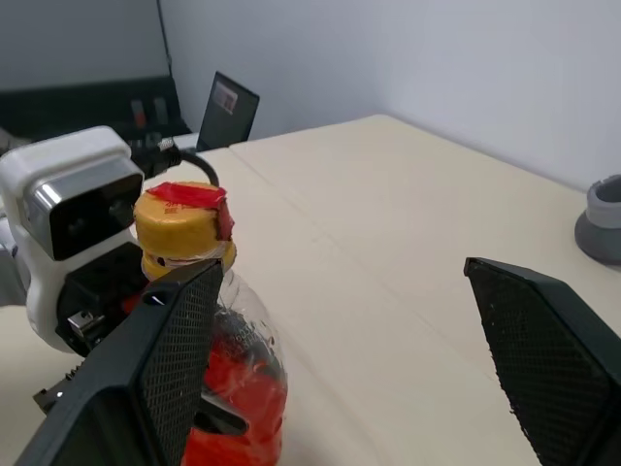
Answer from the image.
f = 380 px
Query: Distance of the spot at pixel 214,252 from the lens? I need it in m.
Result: 0.131 m
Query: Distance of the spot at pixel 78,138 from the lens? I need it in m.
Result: 0.157 m
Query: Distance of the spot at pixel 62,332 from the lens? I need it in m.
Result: 0.185 m
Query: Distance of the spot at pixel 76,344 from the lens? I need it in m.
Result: 0.185 m
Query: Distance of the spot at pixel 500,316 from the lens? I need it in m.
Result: 0.086 m
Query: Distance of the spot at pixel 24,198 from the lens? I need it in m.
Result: 0.145 m
